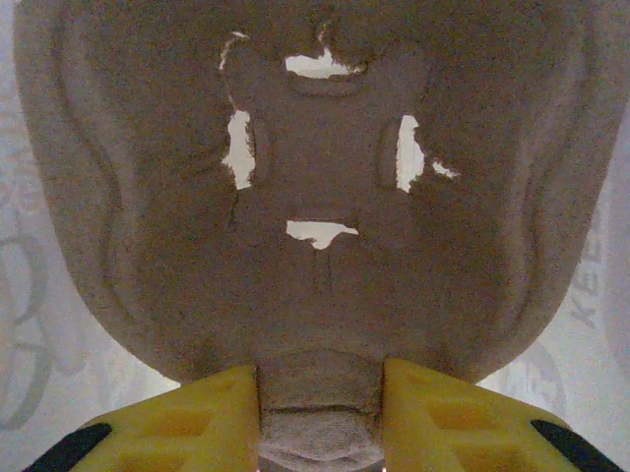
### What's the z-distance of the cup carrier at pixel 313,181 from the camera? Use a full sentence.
The distance from the camera to the cup carrier at pixel 313,181 is 0.107 meters.

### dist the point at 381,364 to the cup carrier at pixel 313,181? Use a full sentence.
The point at 381,364 and the cup carrier at pixel 313,181 are 0.051 meters apart.

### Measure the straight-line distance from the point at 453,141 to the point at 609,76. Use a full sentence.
Going straight from the point at 453,141 to the point at 609,76 covers 0.031 meters.

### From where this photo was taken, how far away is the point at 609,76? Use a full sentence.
The point at 609,76 is at a depth of 0.065 meters.

